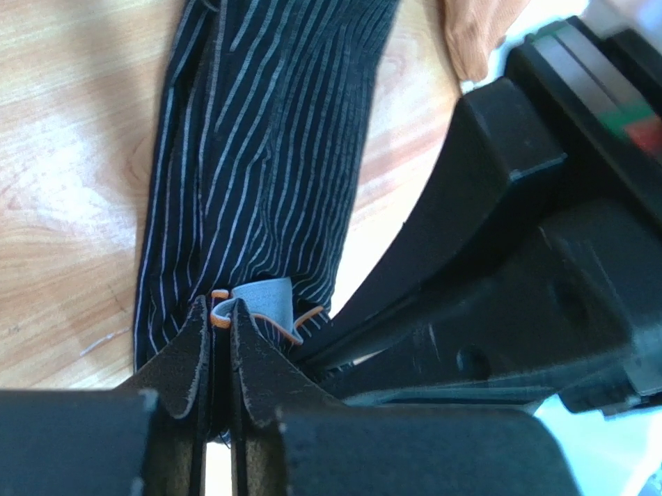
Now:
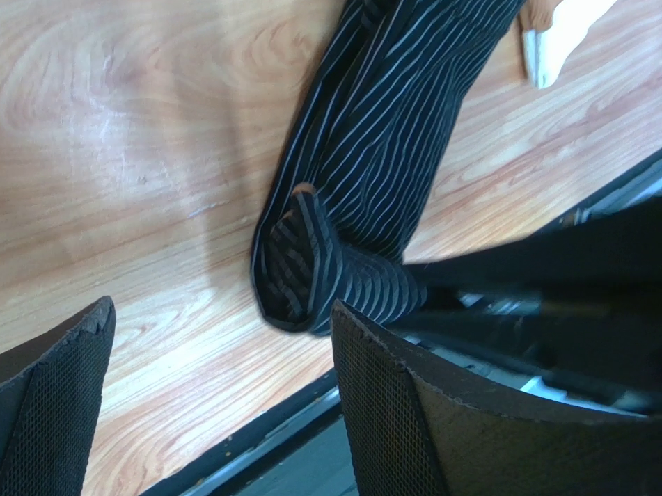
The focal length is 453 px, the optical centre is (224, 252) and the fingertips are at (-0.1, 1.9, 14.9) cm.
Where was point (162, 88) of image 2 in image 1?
[24, 227]
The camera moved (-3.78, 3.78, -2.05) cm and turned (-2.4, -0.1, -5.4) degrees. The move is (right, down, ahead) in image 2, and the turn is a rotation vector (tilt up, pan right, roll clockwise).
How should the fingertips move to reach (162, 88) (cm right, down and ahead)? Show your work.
Same point in image 1: (24, 227)
Lens distortion: small
Corrected for the turn = (24, 227) rotated by (2.4, 0.1, 5.4) degrees = (28, 189)
Parallax in x = 28 - 162 = -134 px
Pixels from centre = 28 - 224 = -196 px
Depth = (focal length * move right - pixels from centre * move ahead) / parallax = (453 * (-3.78) - (-196) * (-2.05)) / (-134) = (-1712.34 - 401.8) / (-134) = -2114.14 / (-134) = 15.8 cm
Right of the camera = (x - centre x) * depth / focal length = (162 - 224) * 15.8 / 453 = -2.2 cm
Down from the camera = (y - centre y) * depth / focal length = (88 - 252) * 15.8 / 453 = -5.7 cm
From the fingertips = (right, down, depth) - fingertips = (-2.2, -5.7, 15.8) - (-0.1, 1.9, 14.9) = (-2.1, -7.6, 0.9) cm
If I closed now, would that point be between the fingertips? no
